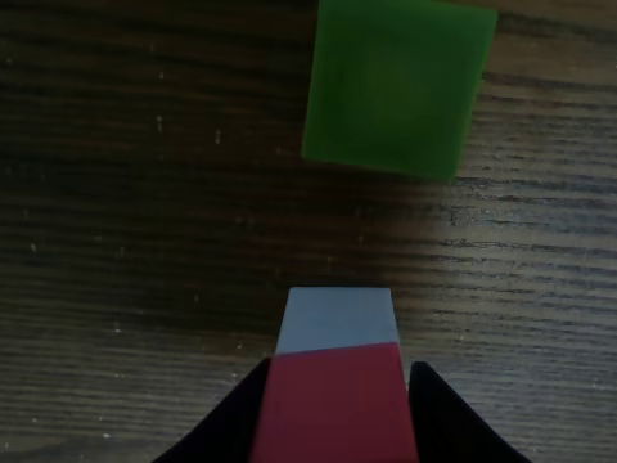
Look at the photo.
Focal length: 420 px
Please find the distance between the red cube at (332, 412) and the gripper's fingertips. I need it in centimeters. Roughly is fine.

Approximately 3 centimeters.

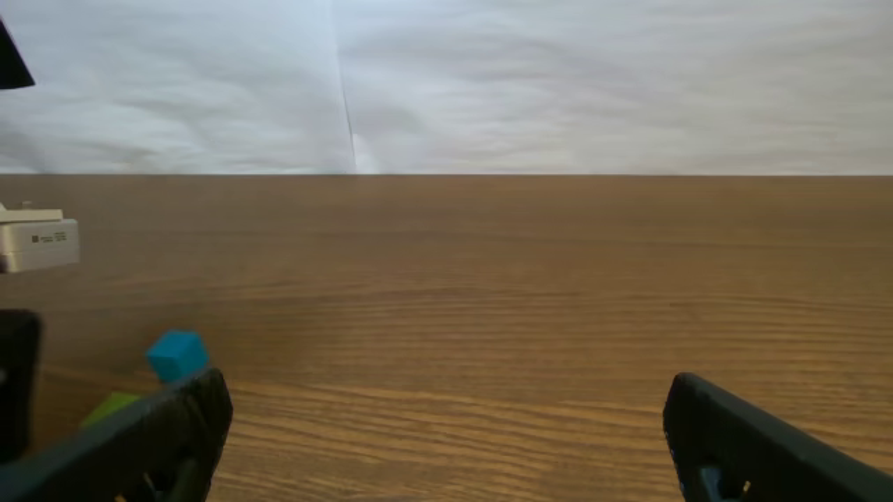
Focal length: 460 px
Please find the distance between the blue cube at (177, 354) and the gripper's fingertips. I need it in centimeters. Roughly is fine.

Approximately 31 centimeters.

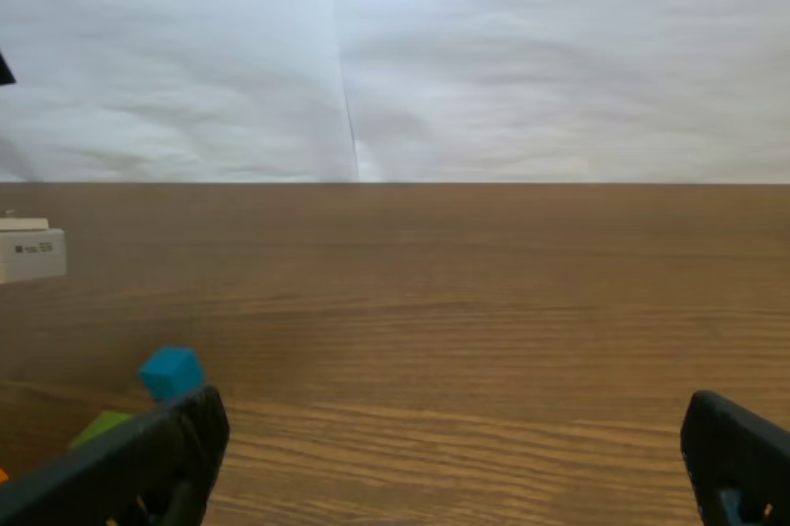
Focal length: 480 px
Please find the distance between the small white block at (21, 252) and the gripper's fingertips. I need it in centimeters. Roughly is fine.

Approximately 24 centimeters.

